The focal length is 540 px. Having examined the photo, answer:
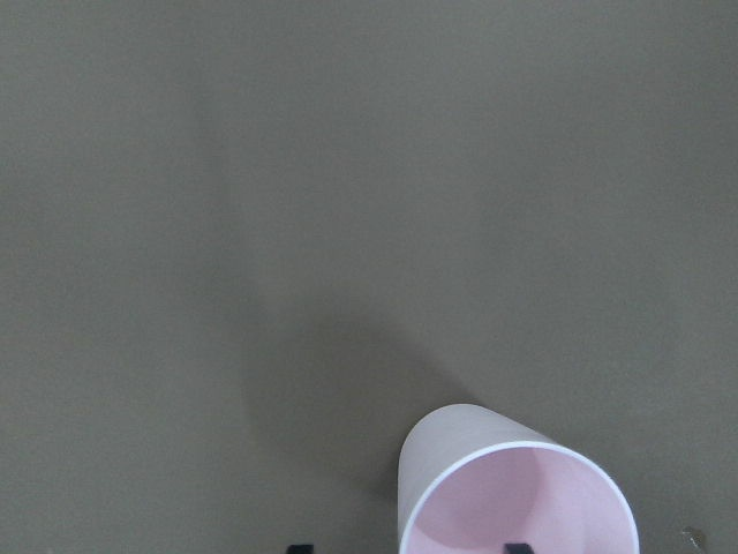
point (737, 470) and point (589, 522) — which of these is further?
point (737, 470)

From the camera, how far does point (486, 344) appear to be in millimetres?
248

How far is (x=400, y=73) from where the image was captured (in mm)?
238

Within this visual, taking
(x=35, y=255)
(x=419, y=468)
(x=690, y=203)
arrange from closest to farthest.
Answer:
(x=419, y=468) < (x=35, y=255) < (x=690, y=203)

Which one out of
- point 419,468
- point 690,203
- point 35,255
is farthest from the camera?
point 690,203

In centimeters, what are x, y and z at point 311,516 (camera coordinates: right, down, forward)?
(-2.7, 10.9, 24.7)

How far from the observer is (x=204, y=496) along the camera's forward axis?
0.796 ft

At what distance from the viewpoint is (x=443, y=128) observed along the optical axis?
0.241 metres

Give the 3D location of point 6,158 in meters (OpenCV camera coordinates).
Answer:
(-0.155, -0.052, 0.228)

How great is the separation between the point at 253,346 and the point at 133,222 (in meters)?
0.075

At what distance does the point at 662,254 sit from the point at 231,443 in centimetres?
21.8

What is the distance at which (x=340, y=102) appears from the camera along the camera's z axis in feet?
0.777

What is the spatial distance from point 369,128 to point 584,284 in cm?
12.2

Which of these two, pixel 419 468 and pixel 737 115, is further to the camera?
pixel 737 115

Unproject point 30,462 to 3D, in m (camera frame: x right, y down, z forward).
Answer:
(-0.150, 0.081, 0.236)

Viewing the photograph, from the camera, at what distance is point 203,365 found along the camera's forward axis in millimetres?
239

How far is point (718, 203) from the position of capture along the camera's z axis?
0.252 metres

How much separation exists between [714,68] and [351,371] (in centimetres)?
22.0

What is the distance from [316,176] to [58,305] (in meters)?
0.126

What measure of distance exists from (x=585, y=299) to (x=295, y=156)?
14.8cm

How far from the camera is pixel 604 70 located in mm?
245

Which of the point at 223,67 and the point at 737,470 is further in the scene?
the point at 737,470

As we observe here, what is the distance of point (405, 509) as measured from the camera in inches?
6.89
